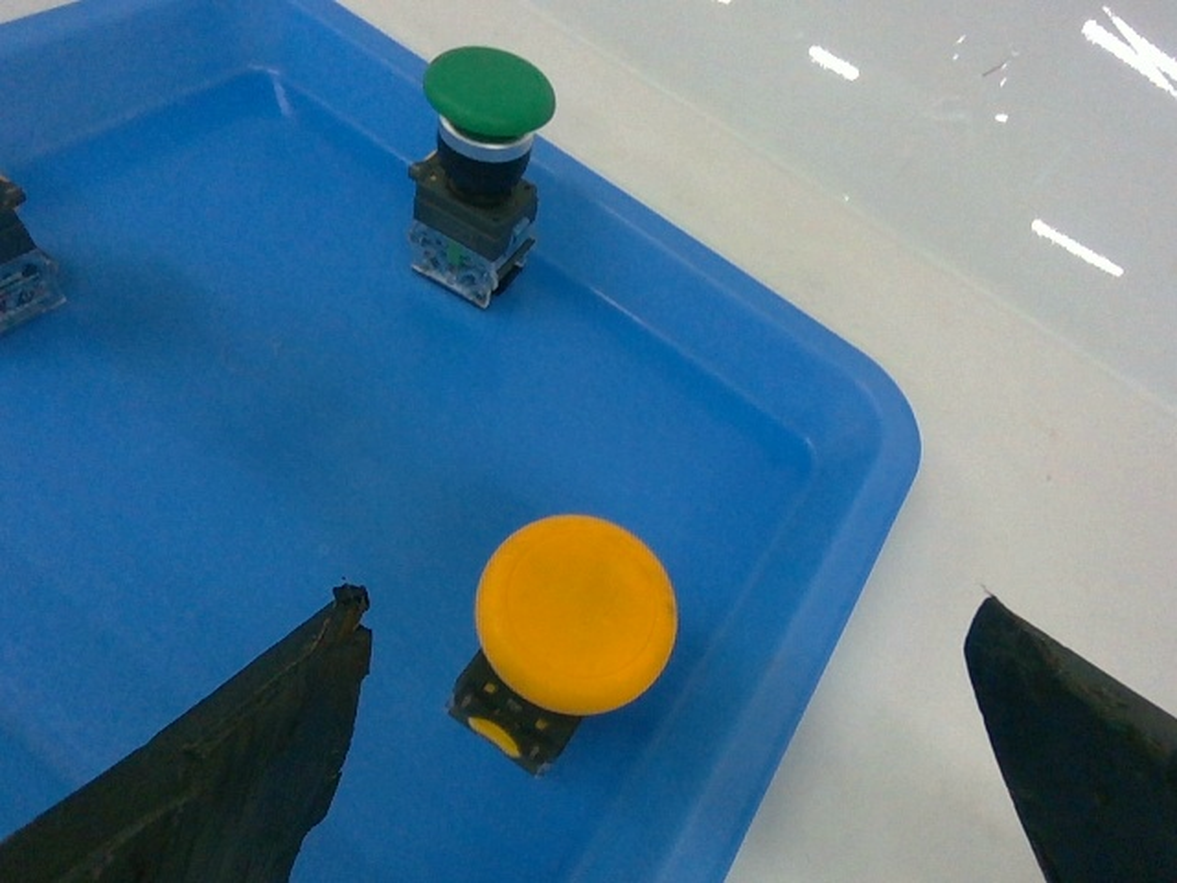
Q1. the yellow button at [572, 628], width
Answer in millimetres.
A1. 38 mm.

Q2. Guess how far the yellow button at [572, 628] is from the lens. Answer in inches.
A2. 5.3 in.

